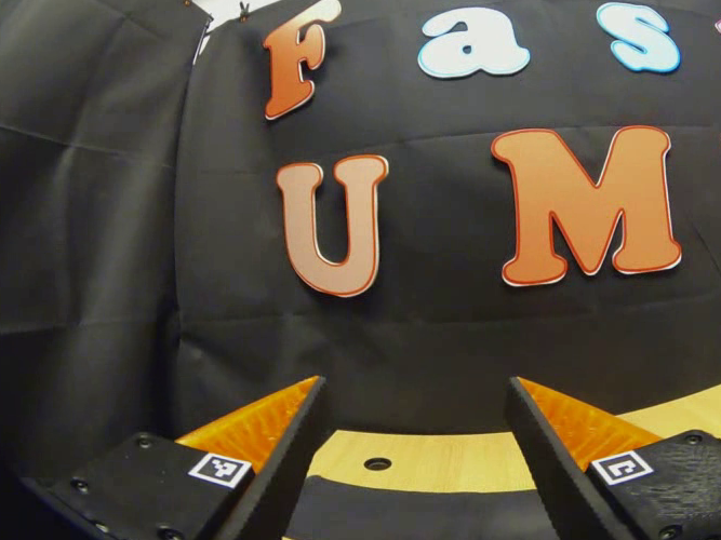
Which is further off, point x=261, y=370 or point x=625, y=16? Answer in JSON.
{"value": "point x=261, y=370"}
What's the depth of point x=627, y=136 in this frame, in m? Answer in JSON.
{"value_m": 0.426}
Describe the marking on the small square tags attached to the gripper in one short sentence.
Each tag has a black-and-white blocky pattern like a fiducial marker.
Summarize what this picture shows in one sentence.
A two-fingered gripper with orange pieces points toward a black cloth backdrop with orange and light blue cutout letters on it, above a light wooden surface.
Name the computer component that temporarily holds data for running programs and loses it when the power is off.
RAM
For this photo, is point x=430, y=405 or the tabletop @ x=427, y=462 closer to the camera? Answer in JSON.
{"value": "tabletop @ x=427, y=462"}
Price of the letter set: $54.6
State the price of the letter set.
$54.6
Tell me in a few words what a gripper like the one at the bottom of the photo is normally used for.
Grasping and holding objects
